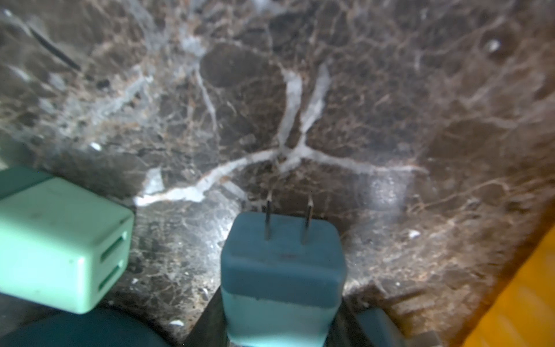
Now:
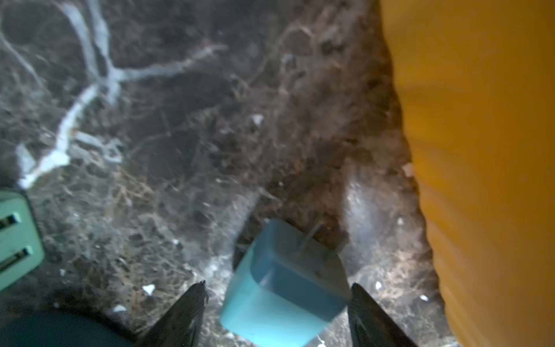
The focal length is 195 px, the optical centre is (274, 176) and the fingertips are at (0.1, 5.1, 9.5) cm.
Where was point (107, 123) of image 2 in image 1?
[266, 185]
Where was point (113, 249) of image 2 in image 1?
[202, 280]
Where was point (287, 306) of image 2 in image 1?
out of view
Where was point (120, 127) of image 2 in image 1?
[277, 193]
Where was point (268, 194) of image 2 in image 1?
[380, 287]
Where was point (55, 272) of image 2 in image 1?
[127, 279]
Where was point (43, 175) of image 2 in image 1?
[165, 202]
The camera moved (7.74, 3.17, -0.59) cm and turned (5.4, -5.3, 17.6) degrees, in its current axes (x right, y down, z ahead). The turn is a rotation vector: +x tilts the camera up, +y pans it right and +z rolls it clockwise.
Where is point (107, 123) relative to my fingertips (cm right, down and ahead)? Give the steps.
Same point in image 1: (266, 185)
Lens distortion: small
Corrected for the turn = (266, 185) rotated by (-5.4, 5.3, -17.6) degrees = (290, 203)
Parallax in x = 290 − 107 = 183 px
Pixels from centre = 290 − 274 = 16 px
Depth = (focal length × move right − pixels from centre × move ahead) / parallax = (195 × 7.74 − 16 × (-0.59)) / 183 = (1509.3 − (-9.44)) / 183 = 1518.74 / 183 = 8.3 cm
Right of the camera ≈ -7.1 cm
Down from the camera ≈ -2.1 cm
Offset = (right, down, depth) − fingertips = (-7.1, -2.1, 8.3) − (0.1, 5.1, 9.5) = (-7.2, -7.2, -1.2) cm
Between the fingers? no
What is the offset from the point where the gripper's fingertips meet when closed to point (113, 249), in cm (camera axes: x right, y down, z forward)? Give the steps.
Same point in image 1: (202, 280)
Lens distortion: small
Corrected for the turn = (202, 280) rotated by (-5.4, 5.3, -17.6) degrees = (256, 317)
Parallax in x = 256 − 113 = 143 px
Pixels from centre = 256 − 274 = -18 px
Depth = (focal length × move right − pixels from centre × move ahead) / parallax = (195 × 7.74 − (-18) × (-0.59)) / 143 = (1509.3 − 10.62) / 143 = 1498.68 / 143 = 10.5 cm
Right of the camera ≈ -8.7 cm
Down from the camera ≈ 3.7 cm
Offset = (right, down, depth) − fingertips = (-8.7, 3.7, 10.5) − (0.1, 5.1, 9.5) = (-8.8, -1.4, 1.0) cm
Between the fingers? no
